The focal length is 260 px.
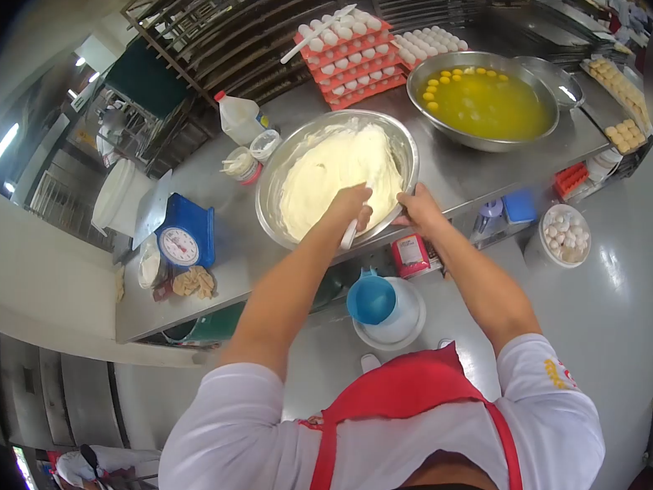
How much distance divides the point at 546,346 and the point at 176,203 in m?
1.00

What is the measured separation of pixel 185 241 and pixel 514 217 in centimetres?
146.3

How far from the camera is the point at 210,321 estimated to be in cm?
95.5

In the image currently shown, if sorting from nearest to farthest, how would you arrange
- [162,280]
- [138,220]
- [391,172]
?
[391,172] < [138,220] < [162,280]

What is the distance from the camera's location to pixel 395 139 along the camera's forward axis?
0.60 metres

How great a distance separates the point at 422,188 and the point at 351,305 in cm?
51.3

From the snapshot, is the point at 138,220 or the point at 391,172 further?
the point at 138,220

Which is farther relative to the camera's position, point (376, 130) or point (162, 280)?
point (162, 280)

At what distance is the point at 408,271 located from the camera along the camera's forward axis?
118.1cm

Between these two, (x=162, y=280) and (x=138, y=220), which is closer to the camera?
(x=138, y=220)

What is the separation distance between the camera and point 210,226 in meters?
0.90

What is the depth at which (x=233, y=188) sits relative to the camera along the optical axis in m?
0.93

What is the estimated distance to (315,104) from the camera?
896mm

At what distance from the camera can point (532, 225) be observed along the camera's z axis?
1.03 metres

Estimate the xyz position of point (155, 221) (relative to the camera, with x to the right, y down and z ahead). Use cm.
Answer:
(-53.3, -7.5, 66.5)

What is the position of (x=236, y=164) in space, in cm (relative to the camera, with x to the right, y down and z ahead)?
(-33.0, -29.4, 86.4)

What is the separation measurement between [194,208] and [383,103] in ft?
2.56

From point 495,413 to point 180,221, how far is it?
0.93 m

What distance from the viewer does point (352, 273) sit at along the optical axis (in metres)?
1.32

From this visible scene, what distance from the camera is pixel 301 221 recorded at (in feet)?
2.15

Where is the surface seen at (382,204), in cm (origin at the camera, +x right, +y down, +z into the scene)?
(12.7, -9.3, 57.0)

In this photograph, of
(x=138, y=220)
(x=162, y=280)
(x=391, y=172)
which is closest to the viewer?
(x=391, y=172)

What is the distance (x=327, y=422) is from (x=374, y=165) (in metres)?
0.52
